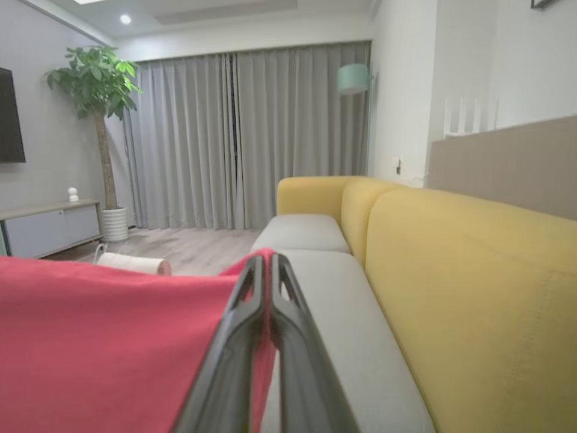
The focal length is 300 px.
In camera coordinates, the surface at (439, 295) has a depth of 23.7 inches.
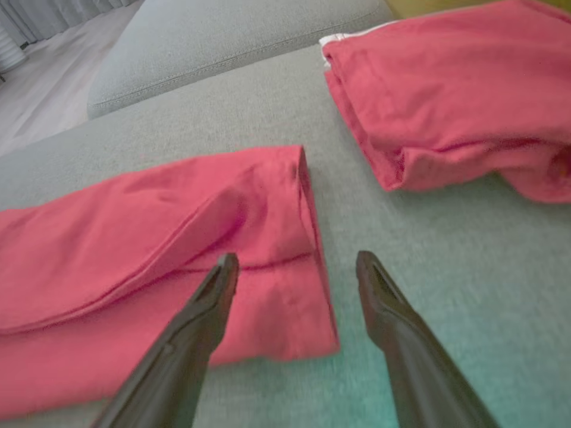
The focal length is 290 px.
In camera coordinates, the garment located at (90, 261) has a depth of 6.0 inches.
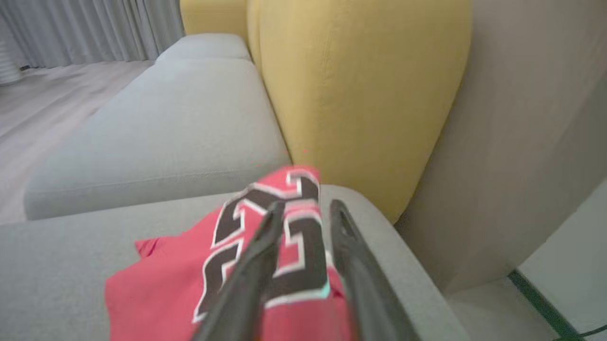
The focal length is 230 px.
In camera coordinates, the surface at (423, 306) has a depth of 10.0 inches.
